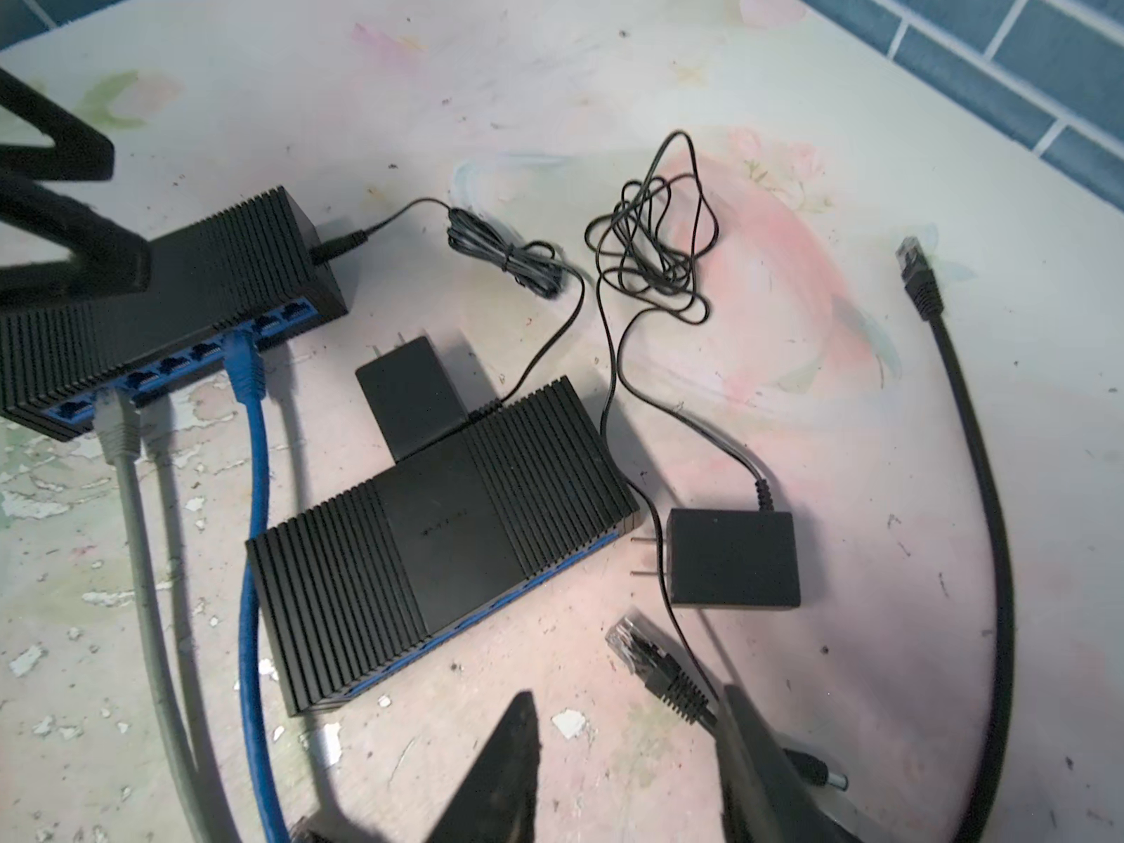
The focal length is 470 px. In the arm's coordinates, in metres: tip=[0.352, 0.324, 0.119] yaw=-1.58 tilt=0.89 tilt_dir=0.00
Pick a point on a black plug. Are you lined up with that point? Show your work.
Black plug: pixel (655, 664)
Going straight down, the gripper lands at: (617, 691)
Gap right in the image ≈ 0.014 m
Gap up in the image ≈ 0.009 m
Image right, in the arm's axes = (cos(yaw), sin(yaw)) = (cos(-1.58), sin(-1.58)) = (-0.009, -1.000)
Image up, in the arm's axes = (-sin(yaw), cos(yaw)) = (1.000, -0.009)
Move = gap right · image right + gap up · image up = 0.014 · (-0.009, -1.000) + 0.009 · (1.000, -0.009) = (0.009, -0.014) m
Target = tip + move = (0.352, 0.324) + (0.009, -0.014) = (0.361, 0.310) m
Distance to move = √(0.009² + (-0.014)²) = 0.017 m
Lined up (within 0.02 m)? 0.017 < 0.02, so yes
